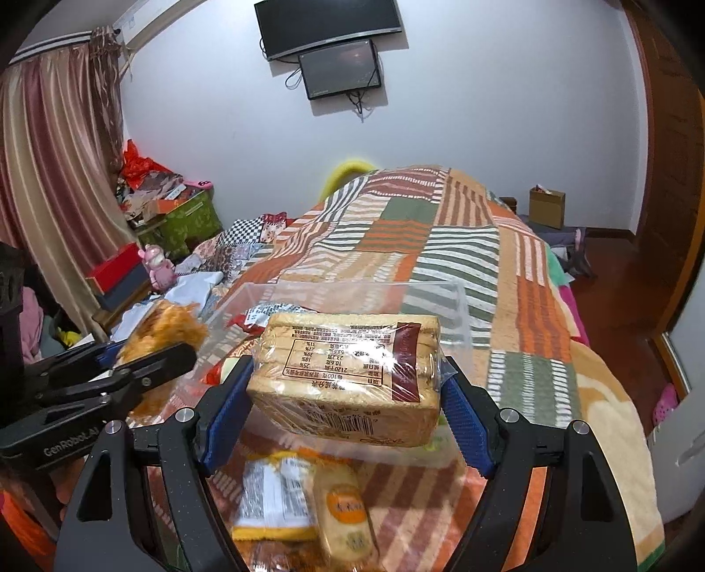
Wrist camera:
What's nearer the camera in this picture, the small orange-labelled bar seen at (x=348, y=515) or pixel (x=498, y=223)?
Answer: small orange-labelled bar seen at (x=348, y=515)
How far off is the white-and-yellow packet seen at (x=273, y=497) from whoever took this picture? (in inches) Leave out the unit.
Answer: 5.7
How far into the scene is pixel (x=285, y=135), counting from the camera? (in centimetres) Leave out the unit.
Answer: 137.5
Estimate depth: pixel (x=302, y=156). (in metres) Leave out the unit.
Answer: 1.446
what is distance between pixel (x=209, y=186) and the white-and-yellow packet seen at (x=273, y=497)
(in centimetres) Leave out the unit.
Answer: 190.6
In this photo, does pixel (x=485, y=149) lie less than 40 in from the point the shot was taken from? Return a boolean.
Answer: False
